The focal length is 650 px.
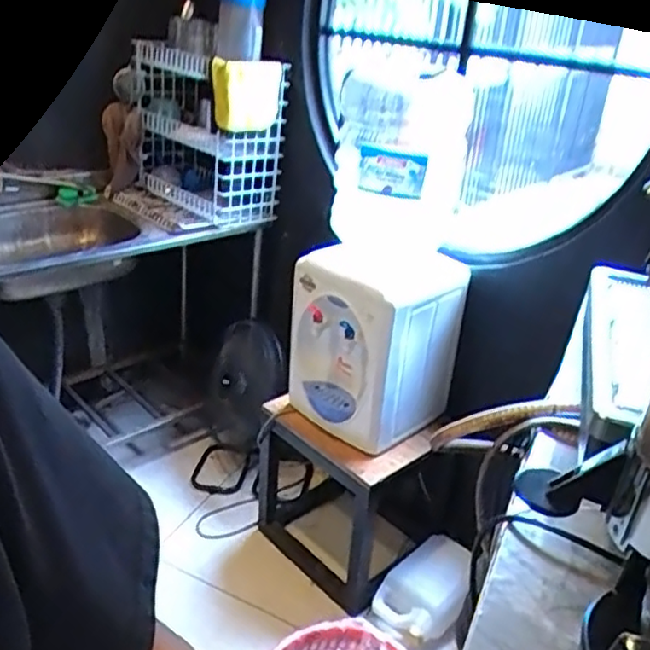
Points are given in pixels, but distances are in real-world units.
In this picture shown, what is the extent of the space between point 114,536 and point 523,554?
1.612 feet

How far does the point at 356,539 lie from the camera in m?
1.633

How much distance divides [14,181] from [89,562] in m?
1.756

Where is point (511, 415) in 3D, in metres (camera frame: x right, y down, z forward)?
(0.264, 0.129, 0.926)

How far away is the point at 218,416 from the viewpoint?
211.6 cm

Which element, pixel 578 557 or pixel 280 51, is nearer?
pixel 578 557

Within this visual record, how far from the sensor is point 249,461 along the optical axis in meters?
2.037

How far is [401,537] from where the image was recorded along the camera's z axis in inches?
76.74

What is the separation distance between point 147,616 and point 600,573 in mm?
509

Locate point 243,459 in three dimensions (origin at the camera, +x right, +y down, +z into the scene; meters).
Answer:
(-0.265, 0.438, 2.129)

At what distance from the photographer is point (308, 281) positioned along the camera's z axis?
1.464 metres

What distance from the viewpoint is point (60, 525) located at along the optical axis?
0.302 metres

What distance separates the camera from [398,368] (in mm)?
1442

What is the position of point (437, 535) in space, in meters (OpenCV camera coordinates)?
(0.308, 0.578, 1.796)

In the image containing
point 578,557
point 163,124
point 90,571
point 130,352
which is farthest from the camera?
point 130,352

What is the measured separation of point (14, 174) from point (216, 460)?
105.1 cm

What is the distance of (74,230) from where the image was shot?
1911 mm

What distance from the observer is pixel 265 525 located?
6.336 feet

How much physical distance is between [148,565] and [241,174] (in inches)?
57.77

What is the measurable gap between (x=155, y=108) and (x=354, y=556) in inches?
53.07

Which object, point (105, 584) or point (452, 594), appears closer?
point (105, 584)

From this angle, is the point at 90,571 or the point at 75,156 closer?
the point at 90,571

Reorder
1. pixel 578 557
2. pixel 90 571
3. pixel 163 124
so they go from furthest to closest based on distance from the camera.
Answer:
pixel 163 124, pixel 578 557, pixel 90 571
